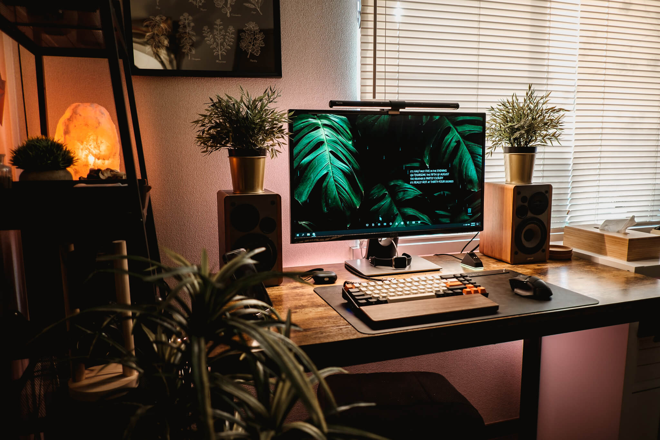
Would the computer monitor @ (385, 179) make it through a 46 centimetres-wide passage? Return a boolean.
False
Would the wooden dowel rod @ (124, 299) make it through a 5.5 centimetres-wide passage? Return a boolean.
True
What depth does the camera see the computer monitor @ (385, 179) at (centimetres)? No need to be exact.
180
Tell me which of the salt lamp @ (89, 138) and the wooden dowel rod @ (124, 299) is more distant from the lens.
salt lamp
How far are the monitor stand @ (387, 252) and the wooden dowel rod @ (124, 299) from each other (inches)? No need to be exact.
37
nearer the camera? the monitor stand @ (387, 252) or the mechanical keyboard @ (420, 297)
mechanical keyboard
